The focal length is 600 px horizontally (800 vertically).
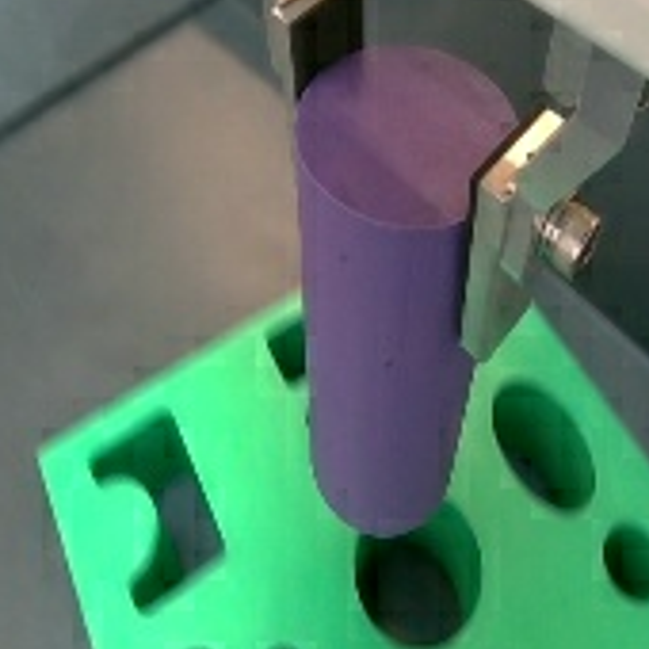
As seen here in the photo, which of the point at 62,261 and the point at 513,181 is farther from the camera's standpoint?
the point at 62,261

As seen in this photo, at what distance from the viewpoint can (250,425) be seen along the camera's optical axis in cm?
26.9

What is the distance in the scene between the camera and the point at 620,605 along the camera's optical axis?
227mm

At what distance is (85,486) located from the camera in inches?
10.11

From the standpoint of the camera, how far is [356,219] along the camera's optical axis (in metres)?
0.120

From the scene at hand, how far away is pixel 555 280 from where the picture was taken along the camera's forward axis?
0.367 metres

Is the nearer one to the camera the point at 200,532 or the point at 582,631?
the point at 582,631

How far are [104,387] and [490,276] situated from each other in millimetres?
271

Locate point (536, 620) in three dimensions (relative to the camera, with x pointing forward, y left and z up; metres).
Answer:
(0.226, -0.084, -0.088)

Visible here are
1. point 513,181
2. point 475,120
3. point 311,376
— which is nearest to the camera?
point 513,181

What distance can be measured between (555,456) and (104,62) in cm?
38.8

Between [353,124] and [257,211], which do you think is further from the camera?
[257,211]

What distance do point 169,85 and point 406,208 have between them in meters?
0.380

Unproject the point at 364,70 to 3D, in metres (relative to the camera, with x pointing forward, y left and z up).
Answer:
(0.142, -0.010, 0.045)

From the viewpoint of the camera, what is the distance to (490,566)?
236 mm

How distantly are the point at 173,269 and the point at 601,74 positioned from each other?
0.315 meters

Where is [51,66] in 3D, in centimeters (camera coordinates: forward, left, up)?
(45.1, 19.6, 13.9)

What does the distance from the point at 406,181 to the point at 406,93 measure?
0.022 metres

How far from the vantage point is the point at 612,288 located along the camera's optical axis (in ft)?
1.117

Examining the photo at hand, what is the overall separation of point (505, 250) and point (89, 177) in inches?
14.29

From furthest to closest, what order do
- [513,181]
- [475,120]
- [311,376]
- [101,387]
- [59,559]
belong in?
[101,387], [59,559], [311,376], [475,120], [513,181]

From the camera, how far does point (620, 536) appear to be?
24.8 centimetres

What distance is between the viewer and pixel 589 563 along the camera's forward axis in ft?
0.772
